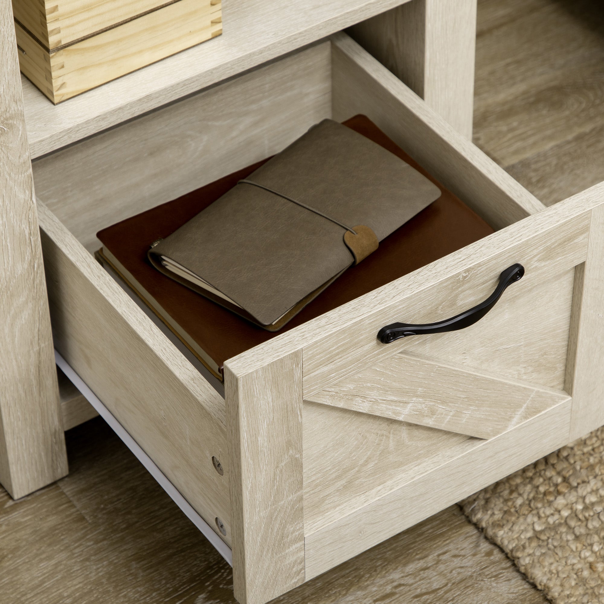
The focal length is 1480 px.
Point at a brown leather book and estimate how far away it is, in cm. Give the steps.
Location: (351, 284)
Edge pixels: (130, 284), (486, 224)
Apparent size = √((486 − 130)² + (284 − 224)²) = 361 px
Physical size ≈ 29.8 cm
Depth = focal length × physical size ÷ apparent size = 1480 × 29.8 ÷ 361 = 122.2 cm
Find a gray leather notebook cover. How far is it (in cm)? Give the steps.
Location: (293, 223)
Edge pixels: (184, 284), (409, 165)
Apparent size = √((409 − 184)² + (284 − 165)²) = 255 px
Physical size ≈ 20.8 cm
Depth = focal length × physical size ÷ apparent size = 1480 × 20.8 ÷ 255 = 120.7 cm
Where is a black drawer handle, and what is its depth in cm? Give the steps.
Location: (456, 319)
Edge pixels: (382, 342), (523, 273)
Apparent size = √((523 − 382)² + (342 − 273)²) = 157 px
Physical size ≈ 11.2 cm
Depth = focal length × physical size ÷ apparent size = 1480 × 11.2 ÷ 157 = 105.6 cm
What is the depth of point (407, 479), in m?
1.146
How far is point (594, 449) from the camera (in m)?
1.333
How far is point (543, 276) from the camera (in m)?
1.098
